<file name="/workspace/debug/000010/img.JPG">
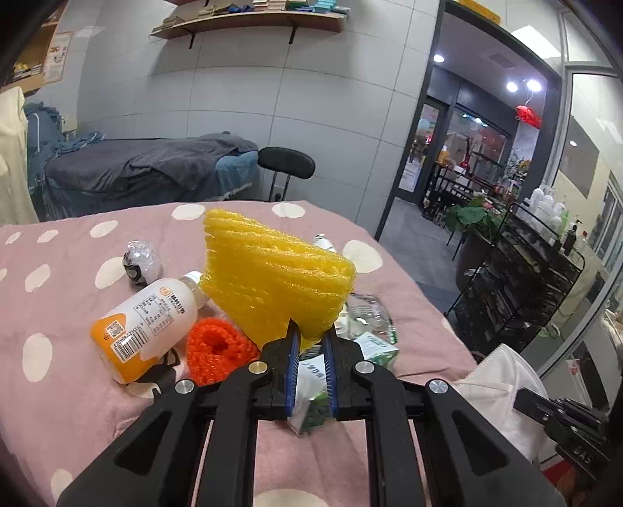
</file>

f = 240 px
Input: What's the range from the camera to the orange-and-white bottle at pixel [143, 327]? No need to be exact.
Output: Approximately 16 centimetres.
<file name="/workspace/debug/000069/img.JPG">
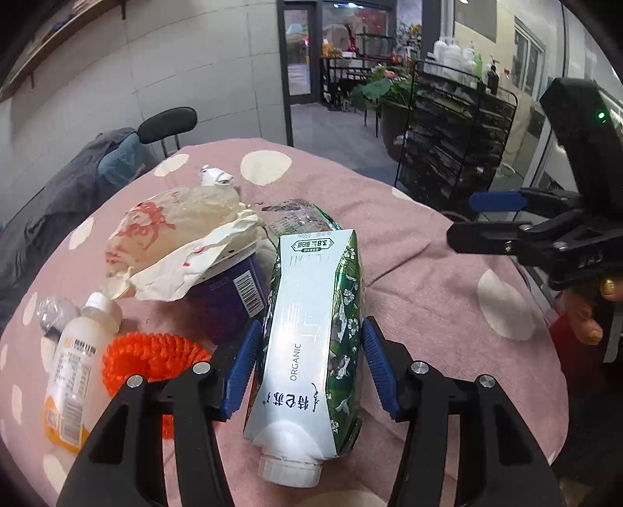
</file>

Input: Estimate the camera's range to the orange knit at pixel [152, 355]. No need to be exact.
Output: Looks like 12 centimetres.
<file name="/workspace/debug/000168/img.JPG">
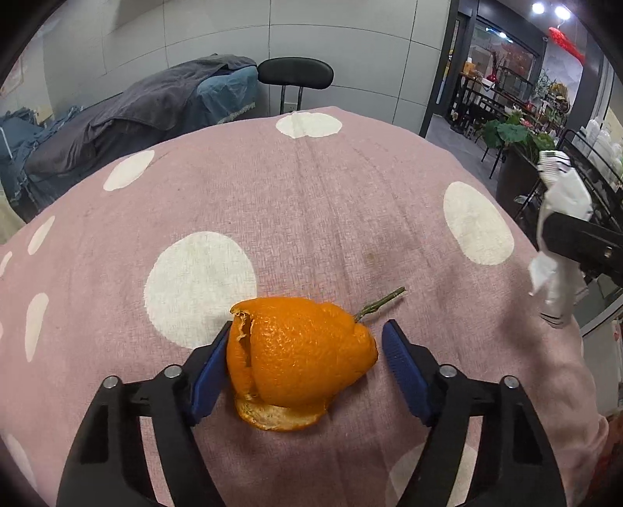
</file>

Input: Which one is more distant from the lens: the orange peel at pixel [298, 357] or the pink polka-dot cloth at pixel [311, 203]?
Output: That's the pink polka-dot cloth.
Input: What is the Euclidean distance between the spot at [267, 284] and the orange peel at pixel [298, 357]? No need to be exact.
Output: About 6 centimetres apart.
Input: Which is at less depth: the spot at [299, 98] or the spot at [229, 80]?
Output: Looks like the spot at [229, 80].
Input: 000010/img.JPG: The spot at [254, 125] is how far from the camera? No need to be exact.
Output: 119 centimetres.
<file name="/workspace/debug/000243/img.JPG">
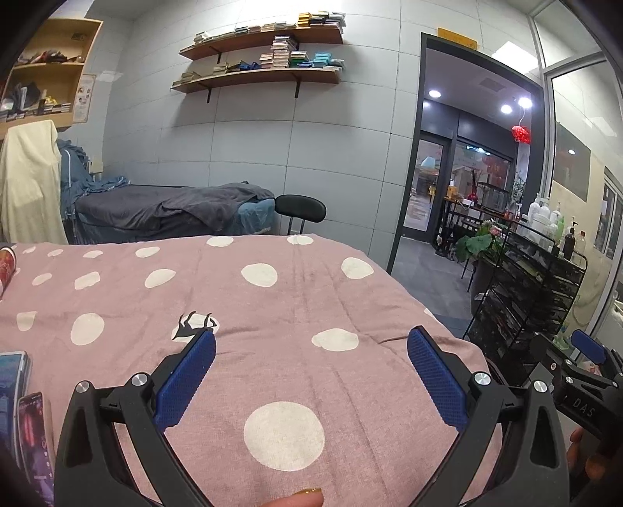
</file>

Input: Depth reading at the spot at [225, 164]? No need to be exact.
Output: Its depth is about 150 centimetres.
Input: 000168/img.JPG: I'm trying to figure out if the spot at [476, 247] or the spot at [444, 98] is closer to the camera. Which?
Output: The spot at [476, 247] is closest.
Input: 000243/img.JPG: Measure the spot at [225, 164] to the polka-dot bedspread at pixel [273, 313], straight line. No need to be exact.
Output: They're about 146 centimetres apart.
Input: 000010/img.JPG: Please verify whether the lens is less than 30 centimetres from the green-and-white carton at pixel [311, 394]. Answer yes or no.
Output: yes
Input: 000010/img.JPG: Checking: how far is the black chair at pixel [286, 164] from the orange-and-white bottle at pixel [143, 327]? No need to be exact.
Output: It's about 113 centimetres.
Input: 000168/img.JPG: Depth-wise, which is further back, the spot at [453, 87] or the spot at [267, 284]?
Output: the spot at [453, 87]
